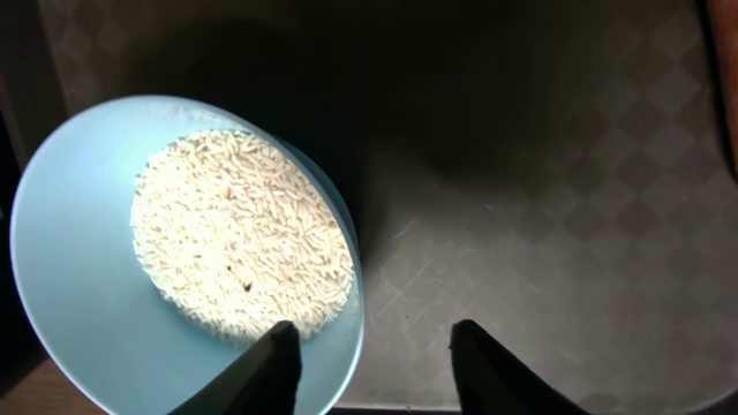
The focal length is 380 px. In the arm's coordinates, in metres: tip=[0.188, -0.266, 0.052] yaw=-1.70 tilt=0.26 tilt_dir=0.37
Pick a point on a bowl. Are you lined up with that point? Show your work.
Bowl: at (69, 243)
Where the gripper would land: (388, 258)
Offset right in the picture ≈ -0.113 m
Offset up in the picture ≈ 0.010 m
Picture right, in the arm's axes = (cos(yaw), sin(yaw)) = (cos(-1.70), sin(-1.70)) = (-0.129, -0.992)
Picture up, in the arm's axes = (-sin(yaw), cos(yaw)) = (0.992, -0.129)
Move = offset right × picture right + offset up × picture up = -0.113 × (-0.129, -0.992) + 0.010 × (0.992, -0.129) = (0.024, 0.111) m
Goal = tip + move = (0.188, -0.266) + (0.024, 0.111) = (0.212, -0.155) m
Distance to move = √(0.024² + 0.111²) = 0.114 m
Lined up (within 0.02 m)? 0.114 ≥ 0.02, so no
